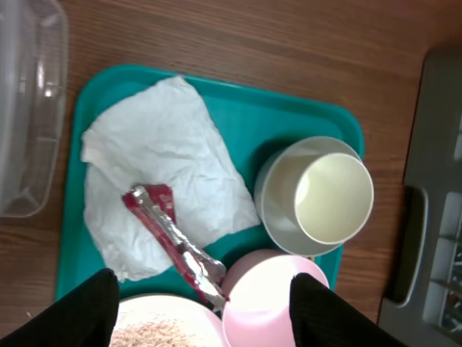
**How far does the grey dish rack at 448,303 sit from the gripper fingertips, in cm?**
I estimate 37.7 centimetres.

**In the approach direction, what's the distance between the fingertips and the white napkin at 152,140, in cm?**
That'd be 20.3 centimetres.

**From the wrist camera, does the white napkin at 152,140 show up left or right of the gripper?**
For the white napkin at 152,140, it's left.

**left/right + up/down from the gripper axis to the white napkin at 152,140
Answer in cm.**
Move the gripper 5.0 centimetres left and 2.7 centimetres down.

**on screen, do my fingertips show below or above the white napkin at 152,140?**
The fingertips appear below the white napkin at 152,140 in the picture.

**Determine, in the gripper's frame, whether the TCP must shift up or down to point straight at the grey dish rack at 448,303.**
The gripper should go down.

